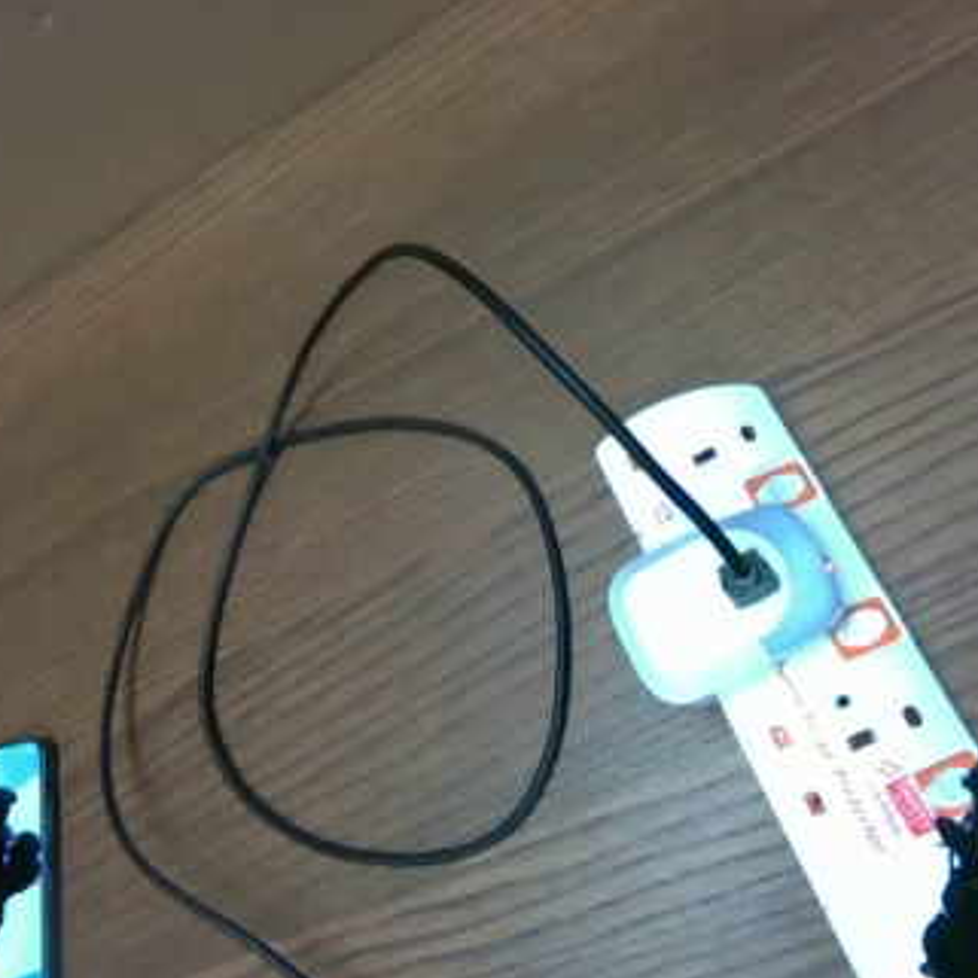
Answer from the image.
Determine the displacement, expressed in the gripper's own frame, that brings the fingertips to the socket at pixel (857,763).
right by 11.7 cm, down by 13.8 cm and forward by 17.5 cm

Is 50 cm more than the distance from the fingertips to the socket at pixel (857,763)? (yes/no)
yes

